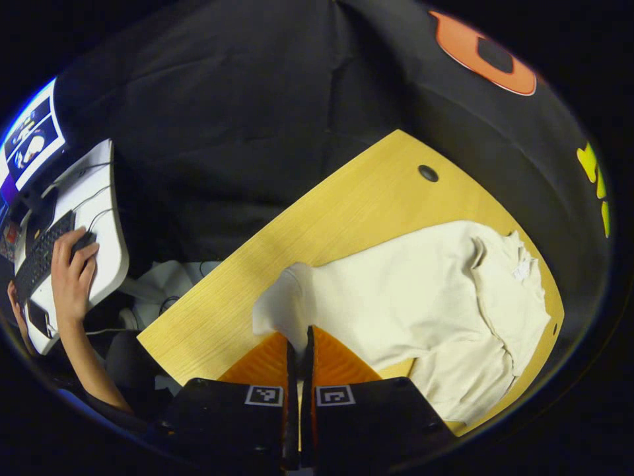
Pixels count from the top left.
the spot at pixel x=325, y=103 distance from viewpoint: 52.4 centimeters.
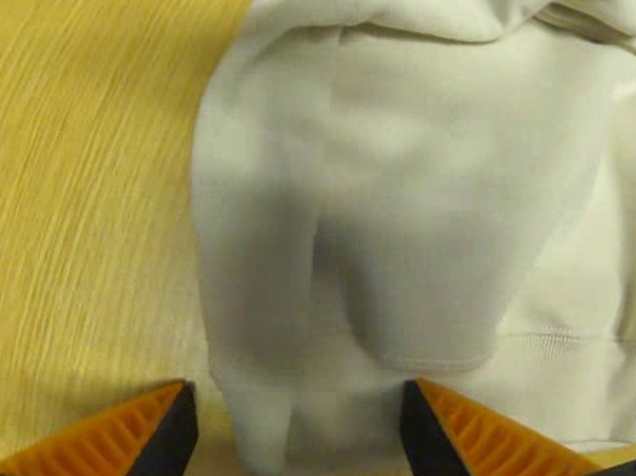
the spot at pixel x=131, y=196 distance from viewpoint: 14.1 centimeters.
